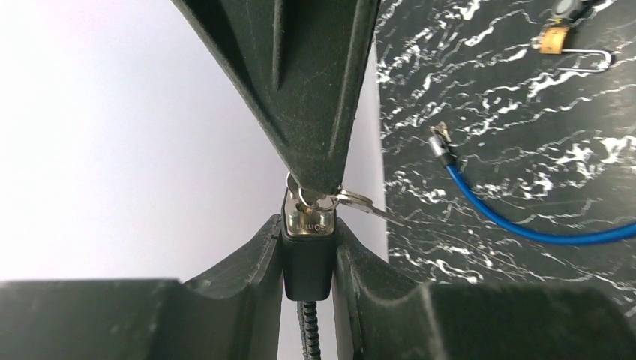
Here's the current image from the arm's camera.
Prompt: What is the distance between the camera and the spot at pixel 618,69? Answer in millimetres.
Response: 341 mm, roughly.

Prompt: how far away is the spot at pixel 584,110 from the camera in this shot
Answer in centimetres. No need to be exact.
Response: Around 37 cm.

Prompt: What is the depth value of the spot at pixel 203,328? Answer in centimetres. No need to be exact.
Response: The spot at pixel 203,328 sits about 5 cm away.

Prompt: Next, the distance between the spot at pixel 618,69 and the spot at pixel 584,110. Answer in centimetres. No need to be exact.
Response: About 5 cm, straight-line.

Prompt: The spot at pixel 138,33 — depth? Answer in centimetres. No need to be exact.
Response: It's about 64 cm away.

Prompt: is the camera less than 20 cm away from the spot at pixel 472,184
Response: no

